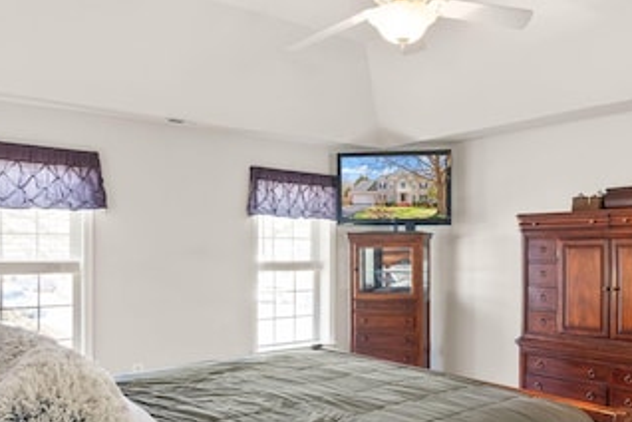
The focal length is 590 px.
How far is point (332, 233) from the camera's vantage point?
18.6 feet

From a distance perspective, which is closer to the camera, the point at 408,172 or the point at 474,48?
the point at 474,48

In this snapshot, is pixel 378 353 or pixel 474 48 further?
pixel 378 353

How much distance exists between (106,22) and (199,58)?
62 centimetres

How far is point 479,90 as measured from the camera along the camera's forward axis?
448cm

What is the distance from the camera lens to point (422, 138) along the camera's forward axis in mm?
5174

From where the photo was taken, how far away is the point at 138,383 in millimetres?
2601

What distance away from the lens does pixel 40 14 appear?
148 inches

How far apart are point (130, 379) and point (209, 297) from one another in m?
2.28

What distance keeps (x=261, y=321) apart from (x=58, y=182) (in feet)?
6.31

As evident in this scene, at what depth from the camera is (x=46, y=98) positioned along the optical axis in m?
4.08

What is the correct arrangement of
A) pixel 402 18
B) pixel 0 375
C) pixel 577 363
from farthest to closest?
pixel 577 363 → pixel 402 18 → pixel 0 375

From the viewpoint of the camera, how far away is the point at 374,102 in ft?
17.3

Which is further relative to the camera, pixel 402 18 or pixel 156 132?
pixel 156 132

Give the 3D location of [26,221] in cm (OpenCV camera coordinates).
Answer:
(-192, 10, 448)

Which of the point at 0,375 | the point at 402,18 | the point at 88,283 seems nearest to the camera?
the point at 0,375

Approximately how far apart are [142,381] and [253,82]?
2608 mm

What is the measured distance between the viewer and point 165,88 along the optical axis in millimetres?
4360

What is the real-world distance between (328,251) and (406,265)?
33.2 inches

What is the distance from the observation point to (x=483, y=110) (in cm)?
457

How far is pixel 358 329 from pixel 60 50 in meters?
2.97

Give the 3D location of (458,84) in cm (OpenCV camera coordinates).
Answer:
(113, -98, 457)

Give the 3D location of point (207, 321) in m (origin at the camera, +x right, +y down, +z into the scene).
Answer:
(-0.83, 0.90, 4.93)
